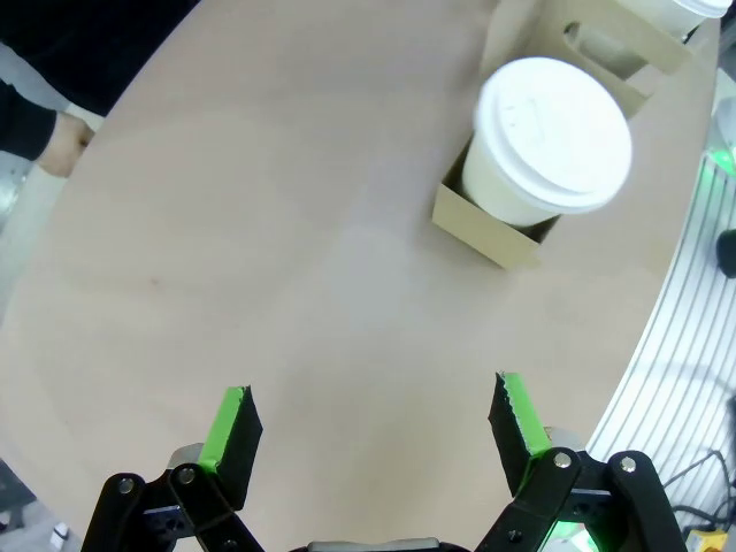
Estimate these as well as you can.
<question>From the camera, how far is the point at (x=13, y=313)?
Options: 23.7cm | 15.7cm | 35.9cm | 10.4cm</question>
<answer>35.9cm</answer>
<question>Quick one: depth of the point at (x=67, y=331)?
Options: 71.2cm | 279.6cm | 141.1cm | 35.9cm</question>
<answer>35.9cm</answer>
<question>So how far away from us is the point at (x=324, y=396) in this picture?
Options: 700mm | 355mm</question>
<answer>355mm</answer>
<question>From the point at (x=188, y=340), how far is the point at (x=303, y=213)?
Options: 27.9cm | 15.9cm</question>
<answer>15.9cm</answer>
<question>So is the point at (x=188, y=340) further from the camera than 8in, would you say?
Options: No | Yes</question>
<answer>Yes</answer>
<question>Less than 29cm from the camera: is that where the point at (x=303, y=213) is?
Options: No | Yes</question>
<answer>No</answer>
